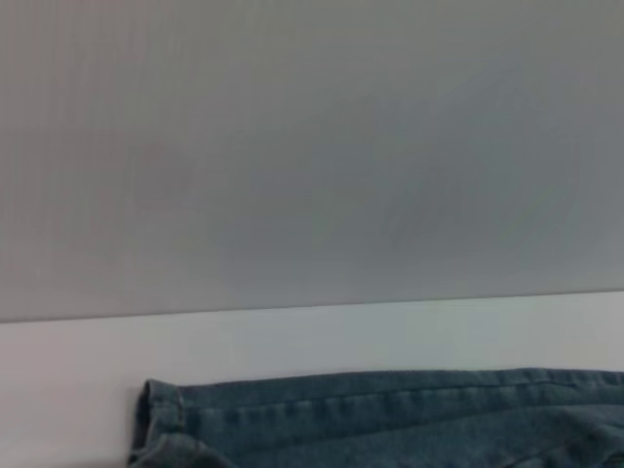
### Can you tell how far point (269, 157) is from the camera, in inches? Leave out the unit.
11.9

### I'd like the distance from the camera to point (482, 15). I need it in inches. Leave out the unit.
10.7

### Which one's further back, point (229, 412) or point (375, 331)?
point (375, 331)

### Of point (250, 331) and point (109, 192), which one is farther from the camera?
point (250, 331)

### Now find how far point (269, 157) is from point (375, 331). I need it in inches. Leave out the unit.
6.7

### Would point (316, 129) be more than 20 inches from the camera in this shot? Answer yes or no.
No

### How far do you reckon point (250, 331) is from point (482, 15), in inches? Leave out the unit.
8.9

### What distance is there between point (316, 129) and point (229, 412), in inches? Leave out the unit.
6.5

